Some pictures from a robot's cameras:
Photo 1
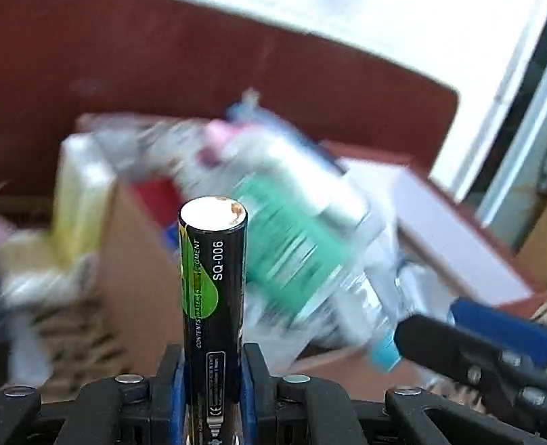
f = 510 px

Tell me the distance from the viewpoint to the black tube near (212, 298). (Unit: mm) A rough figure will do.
Estimated at 106mm.

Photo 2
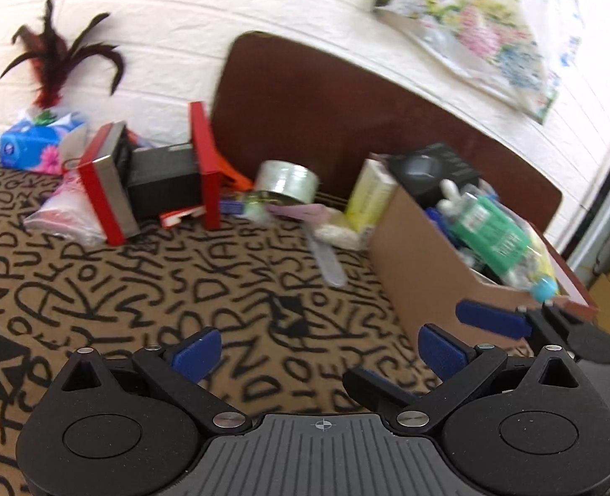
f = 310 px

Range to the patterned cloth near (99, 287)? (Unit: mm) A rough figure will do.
Estimated at 246mm.

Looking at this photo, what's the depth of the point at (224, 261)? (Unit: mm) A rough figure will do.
Roughly 340mm.

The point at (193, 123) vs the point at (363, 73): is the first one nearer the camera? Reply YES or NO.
YES.

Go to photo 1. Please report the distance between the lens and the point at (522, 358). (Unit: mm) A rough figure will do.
152mm.

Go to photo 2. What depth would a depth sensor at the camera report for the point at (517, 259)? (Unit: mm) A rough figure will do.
The depth is 268mm.

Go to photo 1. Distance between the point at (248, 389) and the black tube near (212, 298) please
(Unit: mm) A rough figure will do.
Straight line: 23mm.

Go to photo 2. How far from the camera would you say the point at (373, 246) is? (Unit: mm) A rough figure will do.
445mm from the camera.

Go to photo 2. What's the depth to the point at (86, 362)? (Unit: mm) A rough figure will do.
That's 73mm.

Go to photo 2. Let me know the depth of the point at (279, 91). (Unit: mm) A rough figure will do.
Maybe 429mm.

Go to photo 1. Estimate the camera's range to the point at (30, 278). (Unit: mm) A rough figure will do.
The camera is 359mm from the point at (30, 278).

